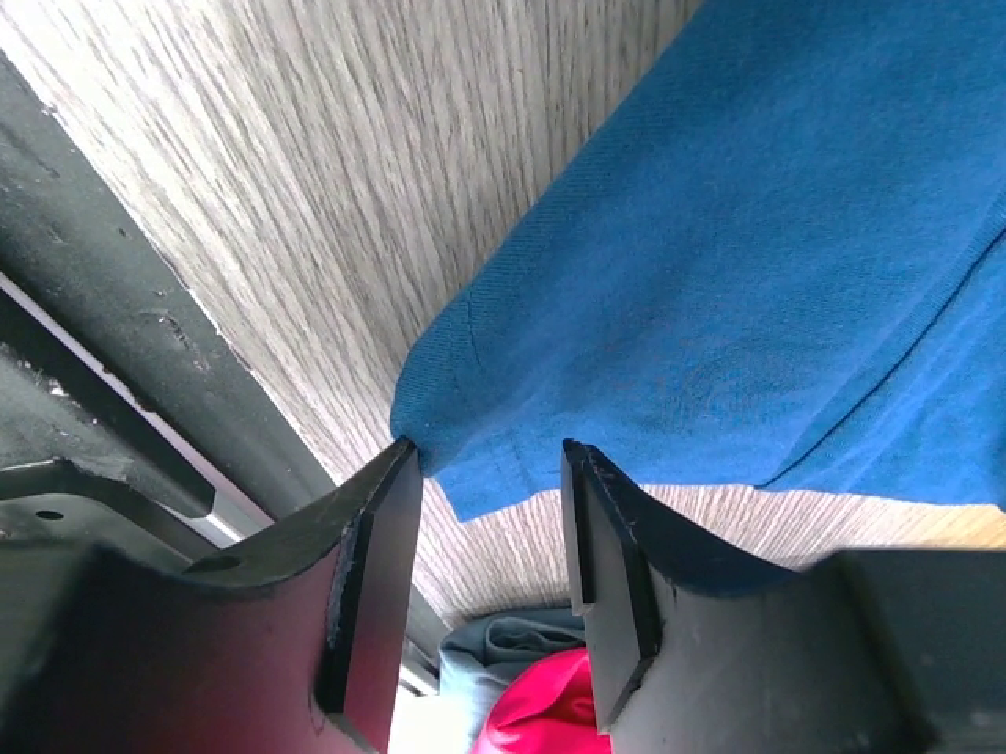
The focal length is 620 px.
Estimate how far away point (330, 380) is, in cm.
14.5
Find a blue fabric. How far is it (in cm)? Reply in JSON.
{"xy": [752, 291], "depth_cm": 12.0}
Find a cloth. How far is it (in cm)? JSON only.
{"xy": [491, 651], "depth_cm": 30.1}
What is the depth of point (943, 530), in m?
0.28
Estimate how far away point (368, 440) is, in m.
0.17
